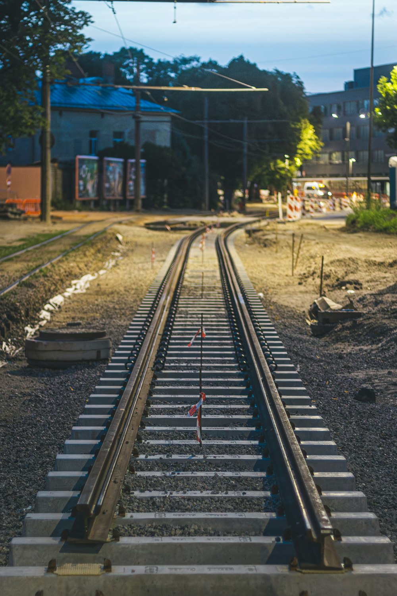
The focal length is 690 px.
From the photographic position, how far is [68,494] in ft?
18.2

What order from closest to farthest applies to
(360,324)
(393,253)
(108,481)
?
(108,481) < (360,324) < (393,253)

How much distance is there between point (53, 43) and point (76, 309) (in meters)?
17.6

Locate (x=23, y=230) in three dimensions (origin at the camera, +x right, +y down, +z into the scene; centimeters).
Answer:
(-772, -299, 3062)

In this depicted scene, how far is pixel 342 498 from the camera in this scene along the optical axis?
5.49 meters

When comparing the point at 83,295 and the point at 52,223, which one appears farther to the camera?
the point at 52,223

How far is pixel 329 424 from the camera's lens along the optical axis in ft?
25.5

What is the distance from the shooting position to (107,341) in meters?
10.6

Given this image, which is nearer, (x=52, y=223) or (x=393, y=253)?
(x=393, y=253)

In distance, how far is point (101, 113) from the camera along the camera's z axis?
58.1 m

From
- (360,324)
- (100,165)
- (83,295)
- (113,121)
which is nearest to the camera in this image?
(360,324)

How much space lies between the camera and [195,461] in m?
6.34

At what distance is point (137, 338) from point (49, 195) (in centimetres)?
2410

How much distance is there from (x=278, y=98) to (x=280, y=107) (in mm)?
1106

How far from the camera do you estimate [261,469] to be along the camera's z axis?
244 inches

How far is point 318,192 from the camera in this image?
71000 mm

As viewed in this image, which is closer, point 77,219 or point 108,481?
point 108,481

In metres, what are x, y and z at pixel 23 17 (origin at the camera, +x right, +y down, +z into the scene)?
(-7.18, -11.48, 28.42)

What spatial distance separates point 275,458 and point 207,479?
655 millimetres

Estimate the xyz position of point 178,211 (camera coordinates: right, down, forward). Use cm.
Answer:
(-152, -663, 5350)

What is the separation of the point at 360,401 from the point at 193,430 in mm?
2622

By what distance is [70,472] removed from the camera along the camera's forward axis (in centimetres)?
597

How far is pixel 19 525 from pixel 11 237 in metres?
23.5
